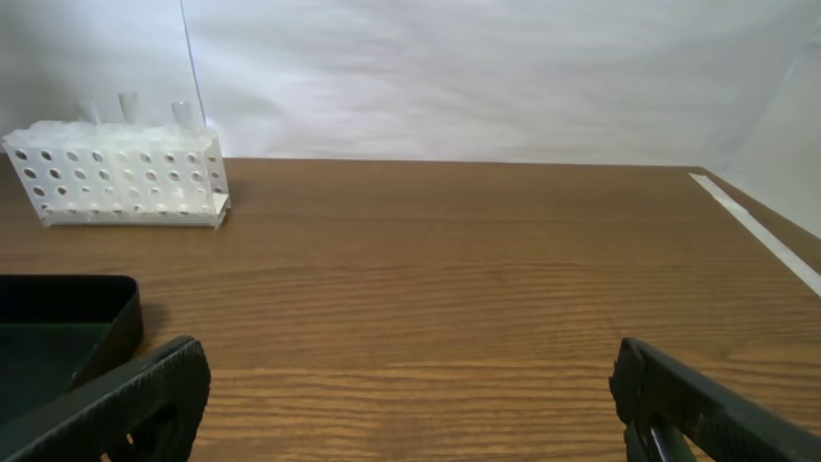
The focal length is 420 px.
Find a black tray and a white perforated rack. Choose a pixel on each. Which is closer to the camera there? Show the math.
Black tray: pixel (69, 315), depth ≈ 31.0 cm
White perforated rack: pixel (109, 173), depth ≈ 40.9 cm
Depths: 31.0 < 40.9
Closer: black tray
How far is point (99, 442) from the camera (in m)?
0.066
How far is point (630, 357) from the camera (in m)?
0.089
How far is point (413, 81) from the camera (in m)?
0.567
